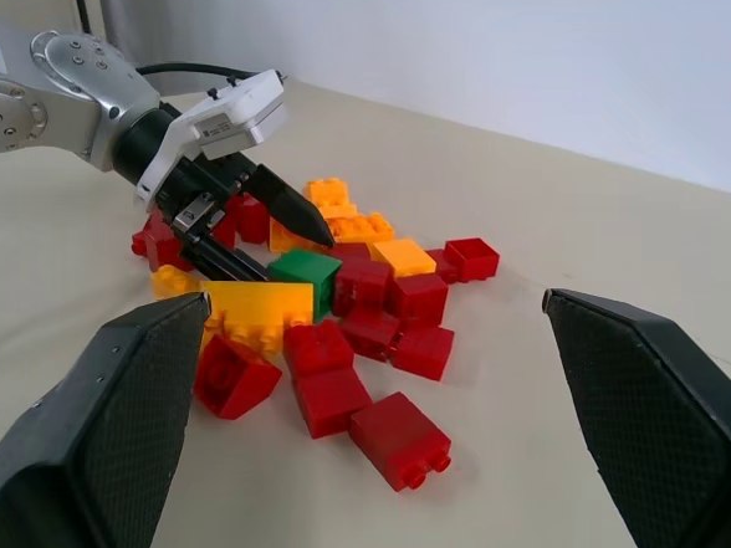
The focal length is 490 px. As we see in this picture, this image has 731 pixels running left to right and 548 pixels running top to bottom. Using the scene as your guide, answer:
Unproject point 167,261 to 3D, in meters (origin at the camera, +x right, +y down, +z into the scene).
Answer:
(-0.133, -0.009, 0.326)

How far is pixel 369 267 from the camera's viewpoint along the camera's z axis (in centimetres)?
31.8

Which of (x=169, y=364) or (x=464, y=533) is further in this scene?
(x=464, y=533)

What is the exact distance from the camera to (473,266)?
358 millimetres

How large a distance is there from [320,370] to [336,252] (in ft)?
0.368

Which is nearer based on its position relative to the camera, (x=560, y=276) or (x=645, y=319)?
(x=645, y=319)

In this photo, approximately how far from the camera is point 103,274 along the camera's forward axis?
1.088ft

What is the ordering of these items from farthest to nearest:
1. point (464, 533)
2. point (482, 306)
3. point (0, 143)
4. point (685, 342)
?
1. point (482, 306)
2. point (0, 143)
3. point (464, 533)
4. point (685, 342)

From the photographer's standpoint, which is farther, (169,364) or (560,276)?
(560,276)

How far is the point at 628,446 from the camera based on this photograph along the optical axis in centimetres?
7.5

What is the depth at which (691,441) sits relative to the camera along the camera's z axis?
0.063 metres

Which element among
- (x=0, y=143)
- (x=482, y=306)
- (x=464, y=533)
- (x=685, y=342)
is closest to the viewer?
(x=685, y=342)

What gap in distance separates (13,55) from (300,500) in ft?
0.862

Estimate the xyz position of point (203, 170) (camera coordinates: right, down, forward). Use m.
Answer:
(-0.093, -0.059, 0.279)

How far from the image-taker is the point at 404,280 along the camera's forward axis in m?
0.311

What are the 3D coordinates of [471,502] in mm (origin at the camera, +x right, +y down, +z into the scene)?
(46, 99, 212)

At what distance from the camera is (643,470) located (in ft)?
0.234

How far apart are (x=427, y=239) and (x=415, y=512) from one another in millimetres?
254

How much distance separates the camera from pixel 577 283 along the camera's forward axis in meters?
0.379

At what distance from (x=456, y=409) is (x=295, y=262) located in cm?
13.4

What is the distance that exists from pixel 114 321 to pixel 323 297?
23.2 centimetres

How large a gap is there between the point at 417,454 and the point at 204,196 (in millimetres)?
184

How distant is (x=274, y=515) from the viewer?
0.199 metres
